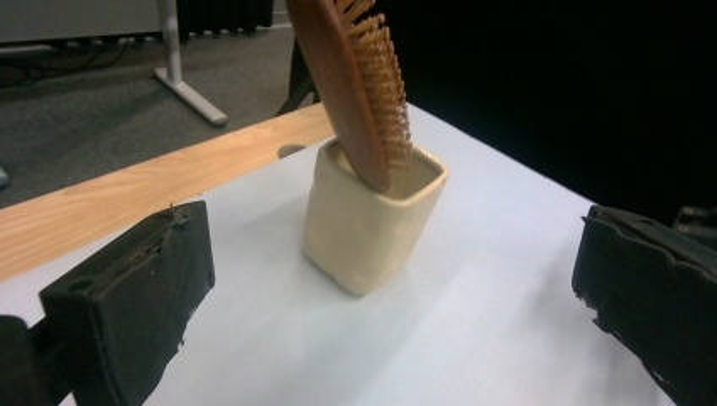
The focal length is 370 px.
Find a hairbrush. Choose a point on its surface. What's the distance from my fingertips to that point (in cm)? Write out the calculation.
Where the fingertips would meet: pixel (391, 224), depth ≈ 11.2 cm
Hairbrush: pixel (342, 38), depth ≈ 16.6 cm
Ahead = object depth - fingertip depth = 16.6 - 11.2 = 5.4 cm
Right of the fingertips ≈ -1.7 cm
Down from the fingertips ≈ -8.2 cm
Total distance = √(ahead² + right² + down²) = √(5.4² + (-1.7)² + (-8.2)²) = 10.0 cm
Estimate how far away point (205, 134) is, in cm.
147.1
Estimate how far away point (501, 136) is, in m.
1.139
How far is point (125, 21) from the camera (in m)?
1.408
